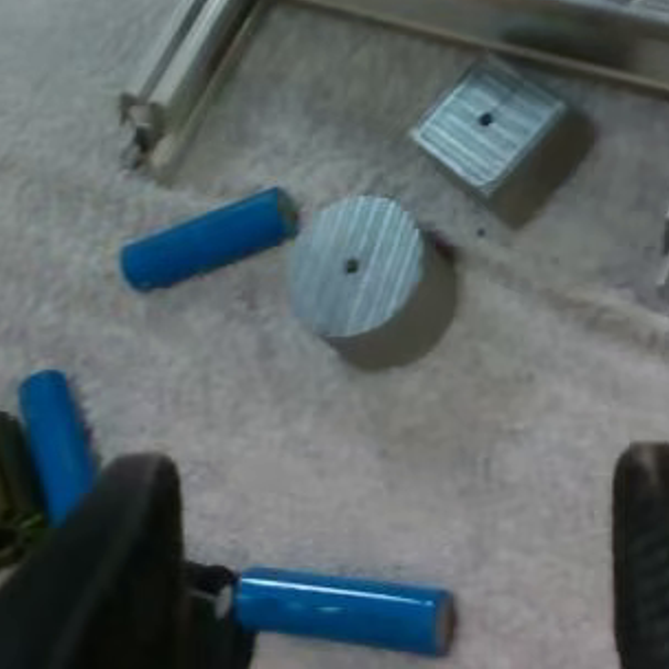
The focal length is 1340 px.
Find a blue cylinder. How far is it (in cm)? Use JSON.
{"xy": [236, 229], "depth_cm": 47.2}
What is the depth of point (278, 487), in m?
0.433
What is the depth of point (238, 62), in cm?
53.1
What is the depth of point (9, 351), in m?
0.513
